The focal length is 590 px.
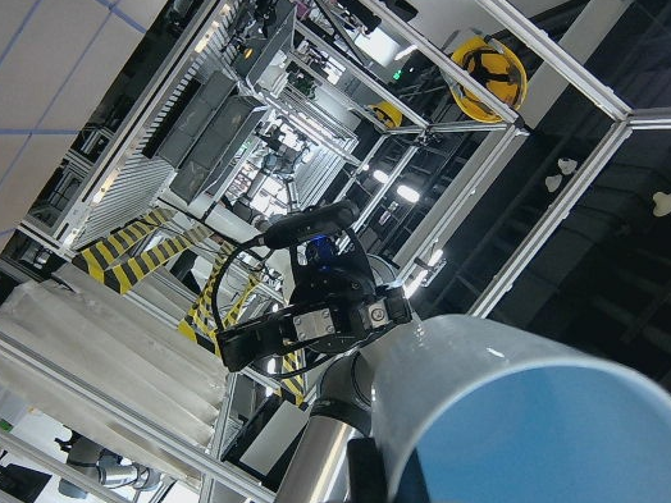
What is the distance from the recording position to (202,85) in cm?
207.4

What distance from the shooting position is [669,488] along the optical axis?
5.84 inches

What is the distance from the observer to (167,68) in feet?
5.734

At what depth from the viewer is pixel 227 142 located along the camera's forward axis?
214.6 centimetres

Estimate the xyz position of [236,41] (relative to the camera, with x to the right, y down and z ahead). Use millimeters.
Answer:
(-352, -745, 2119)

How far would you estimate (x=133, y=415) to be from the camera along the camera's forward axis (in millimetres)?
1363

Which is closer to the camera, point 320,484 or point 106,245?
point 320,484

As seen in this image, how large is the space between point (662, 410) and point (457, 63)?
6.166 feet

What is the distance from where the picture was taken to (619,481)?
0.533 ft

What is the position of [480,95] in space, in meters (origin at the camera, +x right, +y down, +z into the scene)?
(0.436, -0.469, 1.792)

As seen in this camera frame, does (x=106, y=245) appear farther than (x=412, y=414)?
Yes

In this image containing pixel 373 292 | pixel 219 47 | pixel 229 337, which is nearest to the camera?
pixel 229 337

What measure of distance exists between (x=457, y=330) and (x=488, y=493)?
0.062 meters

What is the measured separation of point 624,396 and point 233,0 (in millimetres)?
1866

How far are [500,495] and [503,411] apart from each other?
0.090 feet

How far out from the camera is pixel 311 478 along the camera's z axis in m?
0.614

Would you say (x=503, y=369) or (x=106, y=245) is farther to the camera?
(x=106, y=245)

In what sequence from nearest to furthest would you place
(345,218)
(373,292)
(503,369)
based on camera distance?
(503,369), (373,292), (345,218)

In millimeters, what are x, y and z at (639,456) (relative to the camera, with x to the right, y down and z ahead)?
(80, 54, 156)

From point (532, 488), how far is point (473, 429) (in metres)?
0.027

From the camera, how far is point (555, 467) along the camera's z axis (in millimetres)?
184

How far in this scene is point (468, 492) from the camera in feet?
0.639

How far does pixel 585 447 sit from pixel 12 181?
1.084 metres
